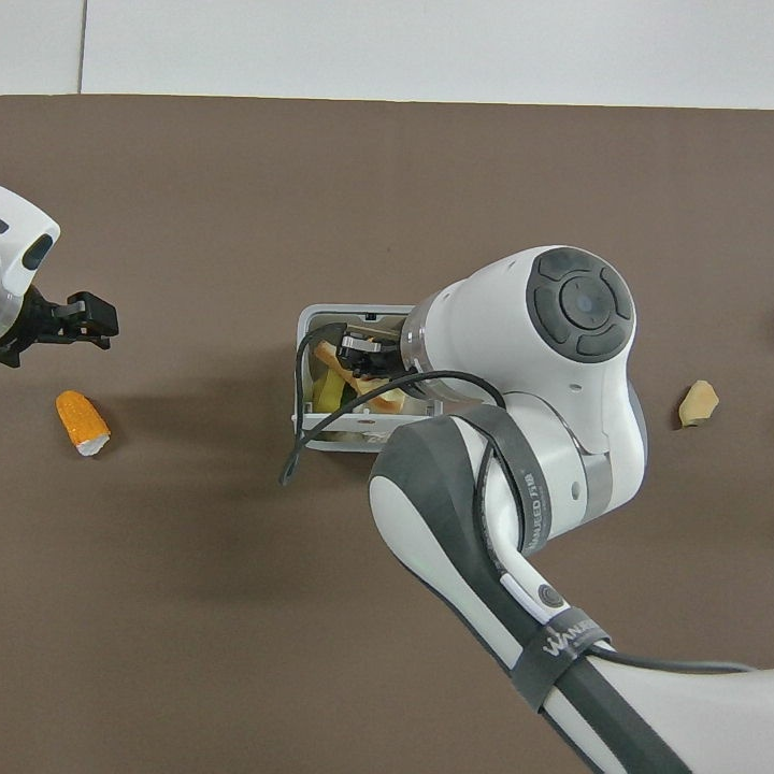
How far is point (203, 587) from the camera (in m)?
0.848
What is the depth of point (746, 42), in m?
0.956
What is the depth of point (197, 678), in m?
0.829
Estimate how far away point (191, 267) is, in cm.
89.6
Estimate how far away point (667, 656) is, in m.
0.846
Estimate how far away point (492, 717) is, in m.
0.827
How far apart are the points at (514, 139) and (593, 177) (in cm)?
11.1
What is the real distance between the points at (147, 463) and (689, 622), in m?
0.656
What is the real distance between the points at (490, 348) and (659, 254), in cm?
54.5
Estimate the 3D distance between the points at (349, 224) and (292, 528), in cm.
37.4
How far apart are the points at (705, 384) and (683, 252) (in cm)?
16.5
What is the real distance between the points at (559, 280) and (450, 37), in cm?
66.0
